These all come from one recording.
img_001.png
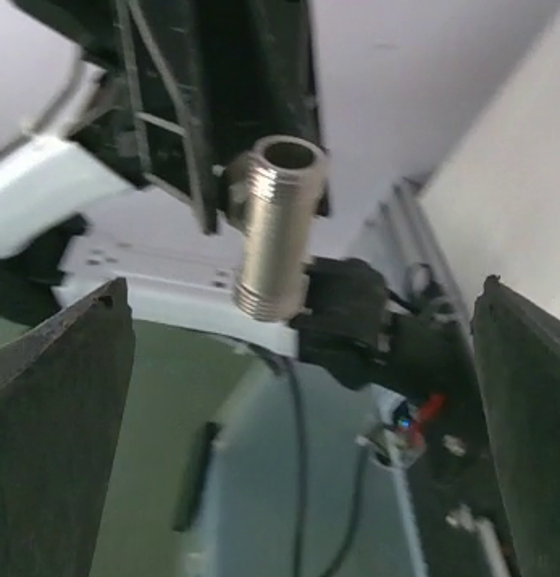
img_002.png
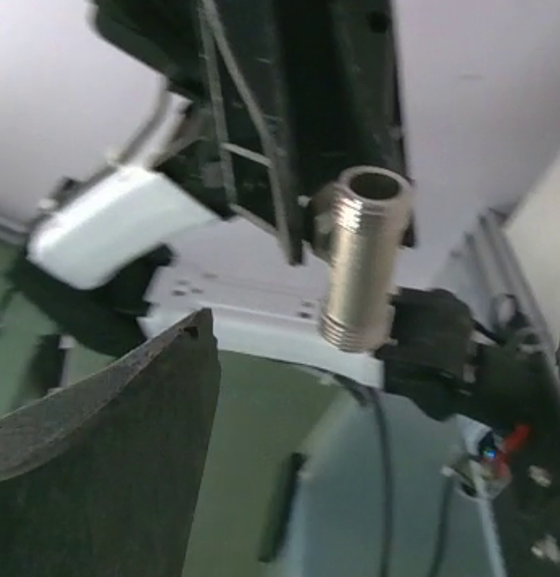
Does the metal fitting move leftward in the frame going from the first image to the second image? no
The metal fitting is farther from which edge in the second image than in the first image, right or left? left
